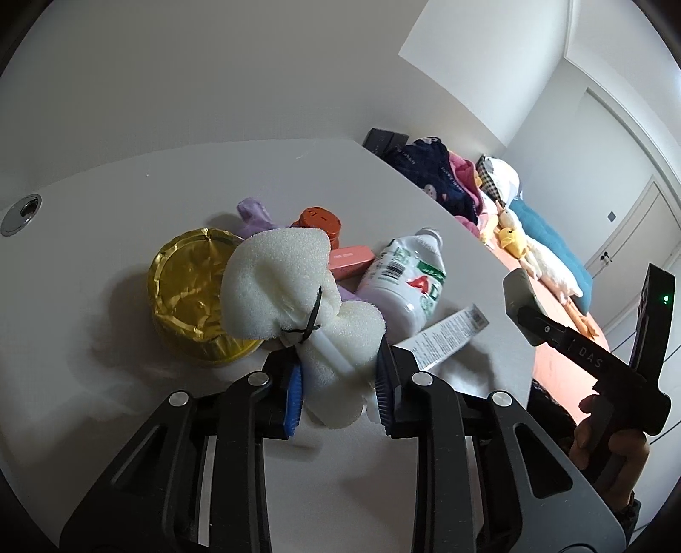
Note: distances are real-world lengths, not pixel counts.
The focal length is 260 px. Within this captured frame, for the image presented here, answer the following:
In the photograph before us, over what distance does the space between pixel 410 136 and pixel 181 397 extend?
0.767 m

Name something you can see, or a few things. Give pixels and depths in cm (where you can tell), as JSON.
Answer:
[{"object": "crumpled gold foil round tin", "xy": [187, 289], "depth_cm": 11.4}, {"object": "black cable tie", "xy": [310, 323]}]

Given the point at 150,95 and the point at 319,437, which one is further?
the point at 150,95

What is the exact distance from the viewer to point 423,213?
387 millimetres

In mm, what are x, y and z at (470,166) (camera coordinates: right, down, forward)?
(335, -275, 593)

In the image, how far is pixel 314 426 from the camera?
133 millimetres

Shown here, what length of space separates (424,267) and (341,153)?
11.38 inches

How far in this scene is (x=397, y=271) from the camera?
0.654 ft

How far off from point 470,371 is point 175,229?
0.285m

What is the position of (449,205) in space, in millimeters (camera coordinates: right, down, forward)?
(248, -154, 560)

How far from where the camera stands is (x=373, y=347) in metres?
0.098

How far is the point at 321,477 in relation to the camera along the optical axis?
112mm

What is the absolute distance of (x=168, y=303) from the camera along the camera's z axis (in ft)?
0.351

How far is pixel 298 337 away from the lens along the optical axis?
9.3 centimetres

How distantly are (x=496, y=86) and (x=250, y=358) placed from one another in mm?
1295

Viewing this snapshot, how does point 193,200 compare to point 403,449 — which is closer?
point 403,449

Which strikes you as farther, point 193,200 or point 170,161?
point 170,161

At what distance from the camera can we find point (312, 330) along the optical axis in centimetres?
9.3
